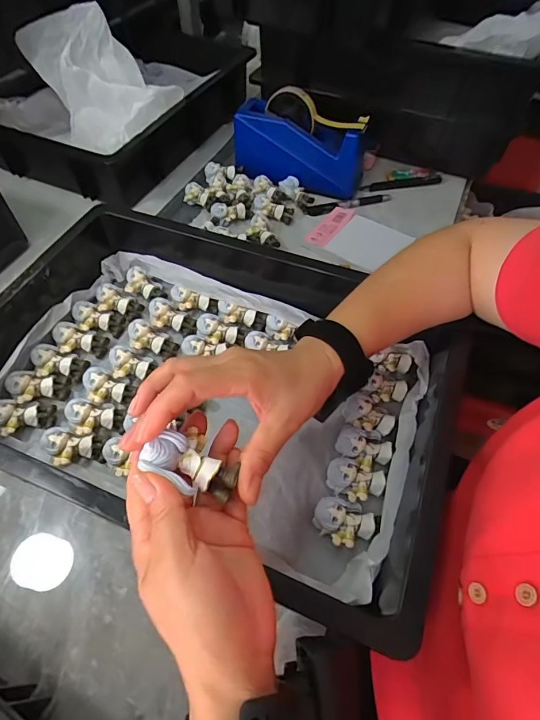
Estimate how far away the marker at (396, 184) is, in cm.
61.6
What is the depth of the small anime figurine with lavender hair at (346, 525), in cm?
35.0
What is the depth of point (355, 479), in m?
0.357
